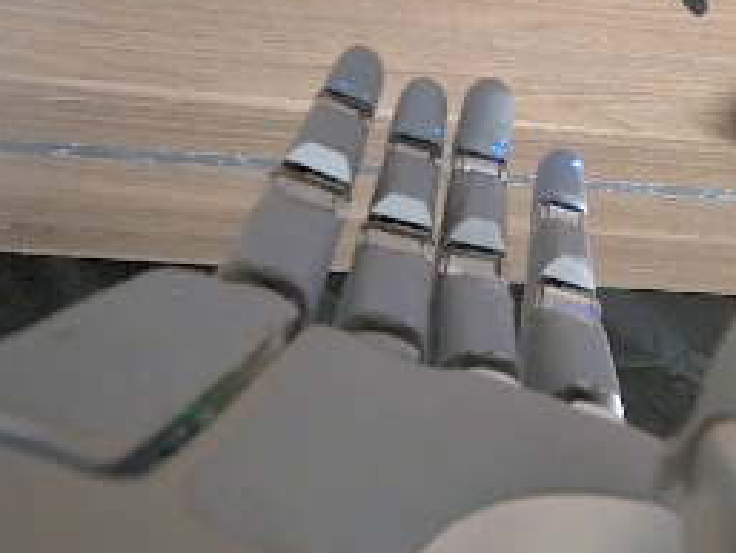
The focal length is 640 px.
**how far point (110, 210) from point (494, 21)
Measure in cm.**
40.2 cm or so.

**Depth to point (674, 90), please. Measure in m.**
It's about 0.300 m away.

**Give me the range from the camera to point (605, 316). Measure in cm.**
Roughly 67.1 cm.

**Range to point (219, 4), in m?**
0.303 m or so.

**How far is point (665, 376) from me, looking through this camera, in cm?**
It's about 64.0 cm away.

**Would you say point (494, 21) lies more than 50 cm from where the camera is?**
no

